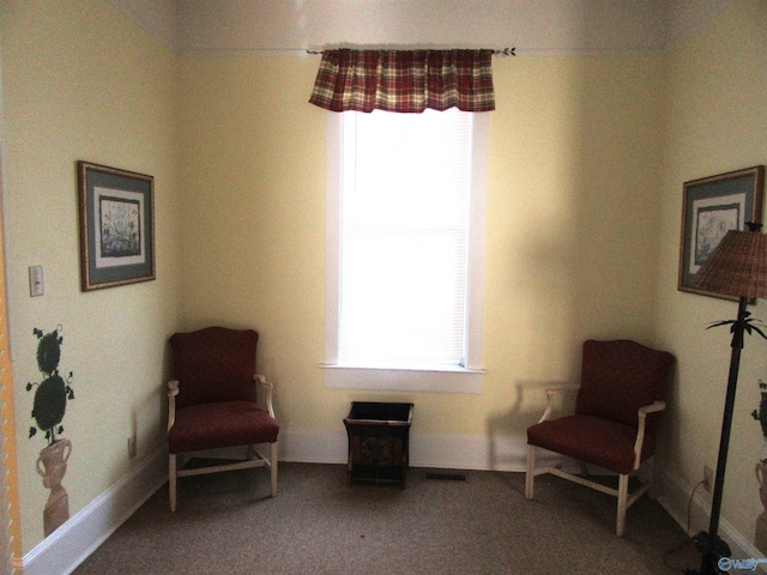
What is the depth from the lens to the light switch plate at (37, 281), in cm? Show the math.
Edges: (35, 265), (37, 297)
Physical size across the line of sight ≈ 13.1 cm
Size in the image = sqrt((37 - 35)^2 + (297 - 265)^2) = 32 px
Focal length ≈ 500 px
Distance from the camera = focal length * physical size / size in the image = 500 * 13.1 / 32 = 204.7 cm
